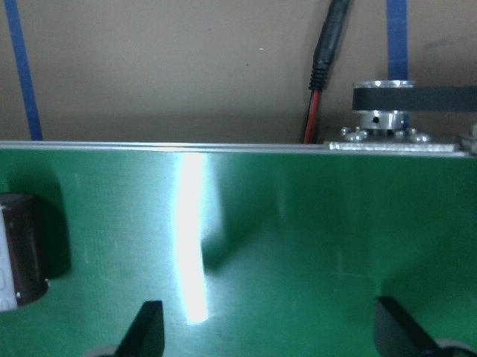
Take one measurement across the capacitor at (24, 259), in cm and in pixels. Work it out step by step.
Real size ~ 5.5 cm
Endpoints: (24, 193), (24, 305)
Size in the image = 305 - 193 = 112 px
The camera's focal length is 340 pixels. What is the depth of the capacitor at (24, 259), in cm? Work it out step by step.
Distance = focal length * real size / size in the image = 340 * 5.5 / 112 = 16.7 cm
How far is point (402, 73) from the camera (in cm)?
18.8
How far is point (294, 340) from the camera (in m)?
0.16
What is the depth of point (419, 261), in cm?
13.9
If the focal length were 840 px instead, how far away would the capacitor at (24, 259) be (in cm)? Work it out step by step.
Distance = focal length * real size / size in the image = 840 * 5.5 / 112 = 41.2 cm
